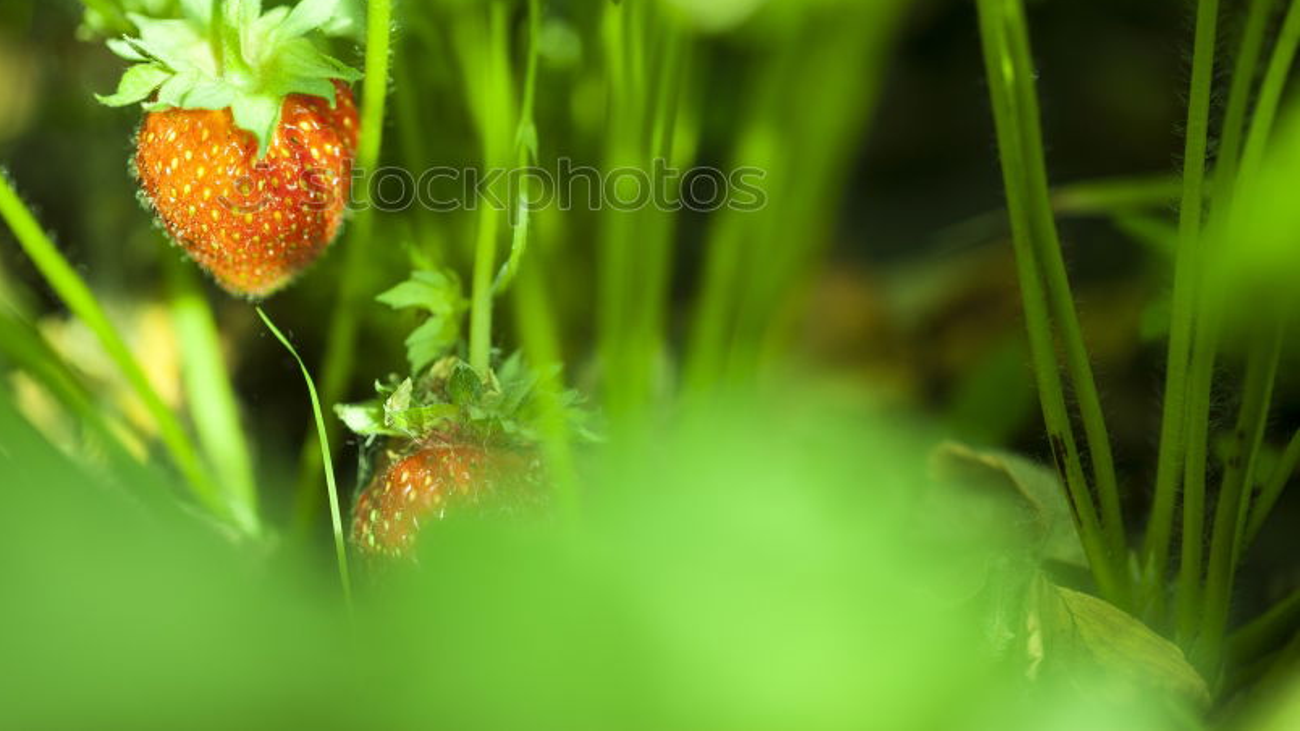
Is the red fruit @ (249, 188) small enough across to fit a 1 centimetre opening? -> no
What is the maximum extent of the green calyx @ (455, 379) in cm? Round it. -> 3 centimetres
